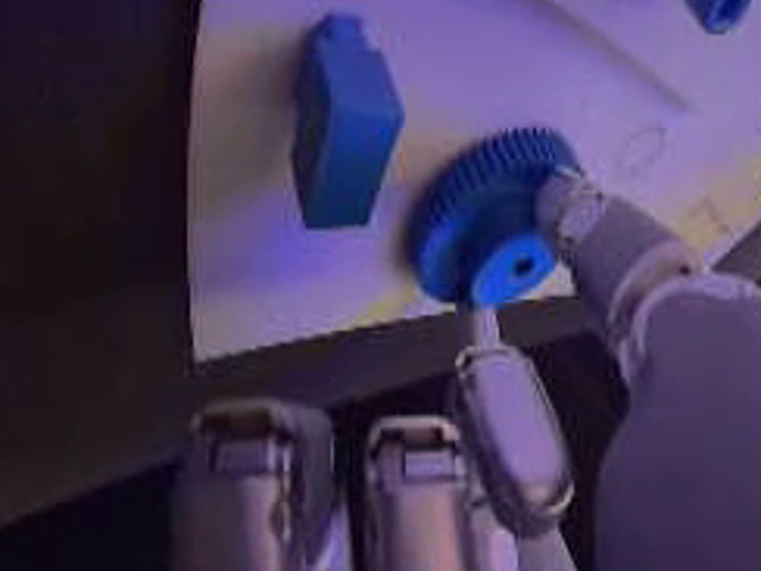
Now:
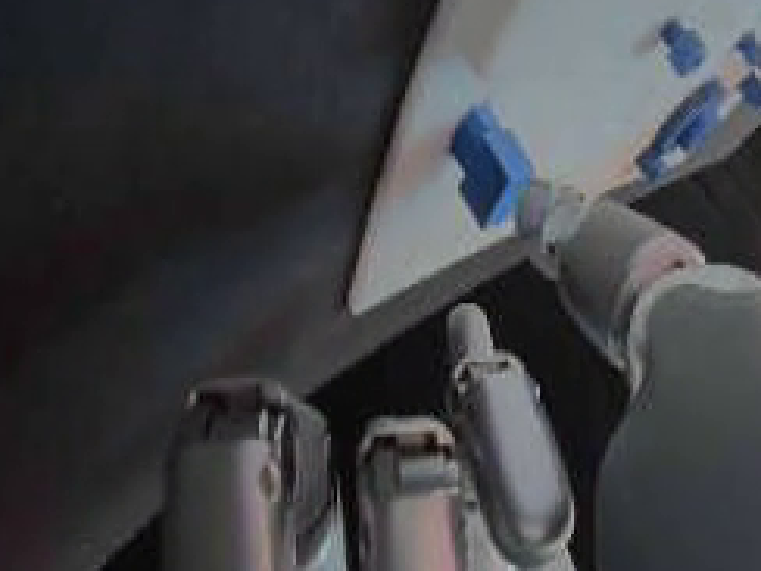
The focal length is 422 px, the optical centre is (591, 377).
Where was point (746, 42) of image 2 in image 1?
out of view
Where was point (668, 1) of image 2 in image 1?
out of view
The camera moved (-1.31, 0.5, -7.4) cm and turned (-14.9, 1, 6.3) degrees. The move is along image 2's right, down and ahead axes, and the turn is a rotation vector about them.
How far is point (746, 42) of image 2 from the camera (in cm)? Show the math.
Same point in image 1: out of view, so can't triangulate
Estimated depth ~ 22.7 cm
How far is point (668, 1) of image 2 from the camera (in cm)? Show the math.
Same point in image 1: out of view, so can't triangulate
Estimated depth ~ 11.7 cm
